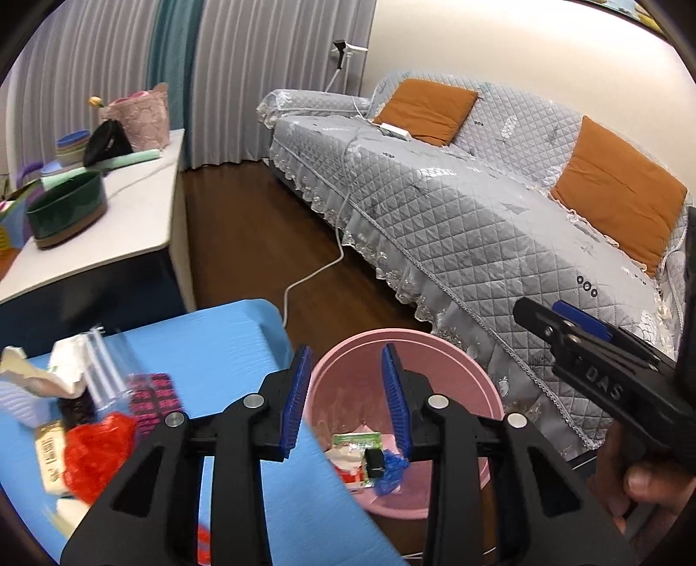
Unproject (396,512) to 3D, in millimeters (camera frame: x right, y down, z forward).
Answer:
(45, 216, 183)

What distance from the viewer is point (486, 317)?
517 millimetres

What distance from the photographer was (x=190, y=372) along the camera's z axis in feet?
0.751

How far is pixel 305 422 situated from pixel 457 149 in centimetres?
125.8

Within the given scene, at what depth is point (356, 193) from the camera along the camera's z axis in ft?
2.678

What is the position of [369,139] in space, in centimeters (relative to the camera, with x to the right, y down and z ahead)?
(7.7, -52.5, 87.4)

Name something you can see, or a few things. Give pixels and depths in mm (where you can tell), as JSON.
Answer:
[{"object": "pink bin", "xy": [457, 370], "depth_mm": 352}, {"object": "blue table", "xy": [209, 340], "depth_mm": 265}, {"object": "red crumpled bag", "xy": [98, 453]}]

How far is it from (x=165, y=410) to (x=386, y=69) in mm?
2257

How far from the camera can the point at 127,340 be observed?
0.756 feet

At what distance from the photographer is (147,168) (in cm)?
42.3

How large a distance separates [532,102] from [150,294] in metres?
1.418

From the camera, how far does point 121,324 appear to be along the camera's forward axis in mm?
232

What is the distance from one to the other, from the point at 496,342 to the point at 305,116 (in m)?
1.451

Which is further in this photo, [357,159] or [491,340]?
[357,159]

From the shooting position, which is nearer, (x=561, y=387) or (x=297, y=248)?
(x=561, y=387)

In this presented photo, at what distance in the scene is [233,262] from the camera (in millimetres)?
901

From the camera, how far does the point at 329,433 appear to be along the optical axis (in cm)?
43.8
